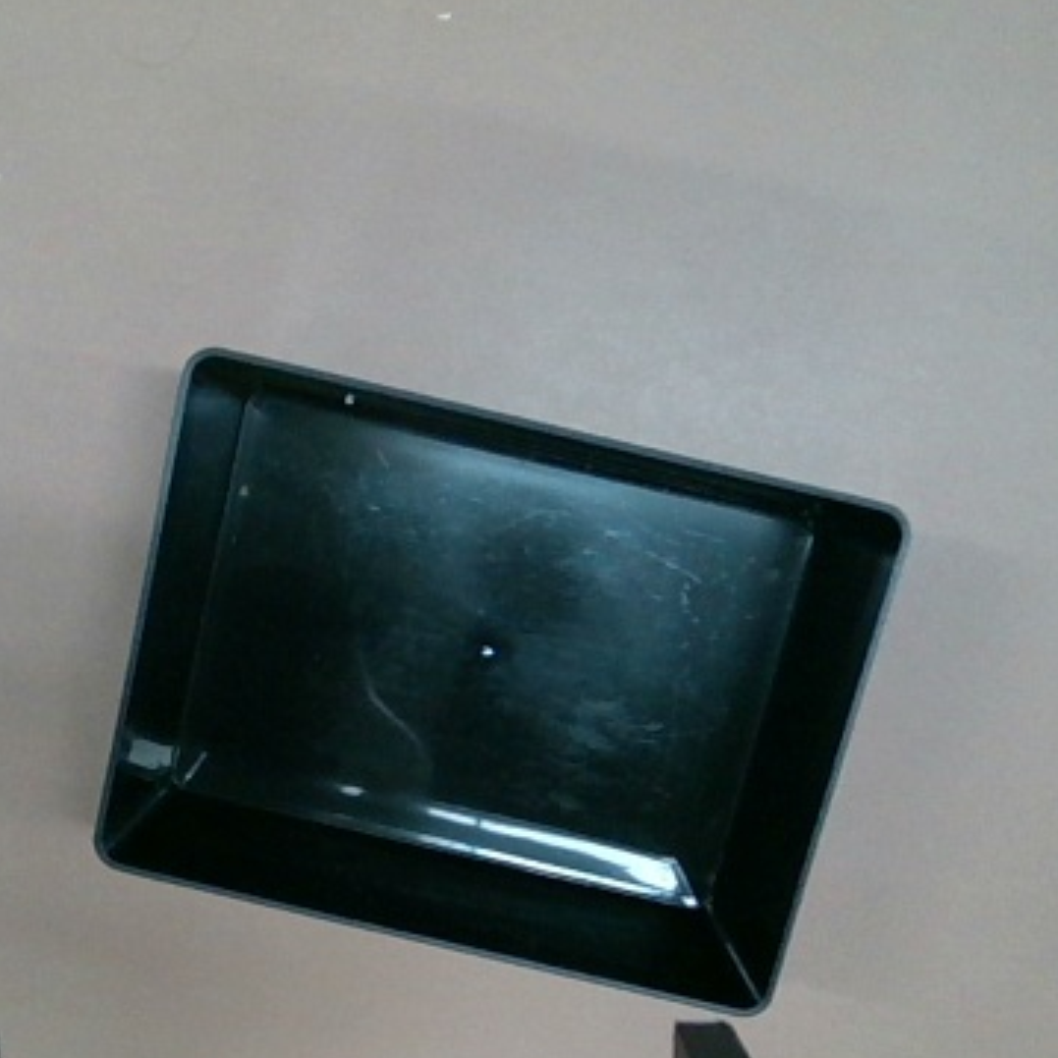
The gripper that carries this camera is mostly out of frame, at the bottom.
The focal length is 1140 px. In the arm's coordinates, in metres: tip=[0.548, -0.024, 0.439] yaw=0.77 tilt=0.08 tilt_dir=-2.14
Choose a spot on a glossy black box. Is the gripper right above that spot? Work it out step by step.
Glossy black box: at (496, 670)
Going straight down, the gripper lands at: (449, 630)
Error right in the picture ≈ 0.025 m
Error up in the picture ≈ -0.022 m
Picture right, in the arm's axes = (cos(yaw), sin(yaw)) = (cos(0.77), sin(0.77)) = (0.718, 0.696)
Picture up, in the arm's axes = (-sin(yaw), cos(yaw)) = (-0.696, 0.718)
Move = error right · picture right + error up · picture up = 0.025 · (0.718, 0.696) + (-0.022) · (-0.696, 0.718) = (0.033, 0.002) m
New position = tip + move = (0.548, -0.024) + (0.033, 0.002) = (0.581, -0.022) m
Distance to move = √(0.033² + 0.002²) = 0.033 m
Lined up (within 0.02 m)? 0.033 ≥ 0.02, so no
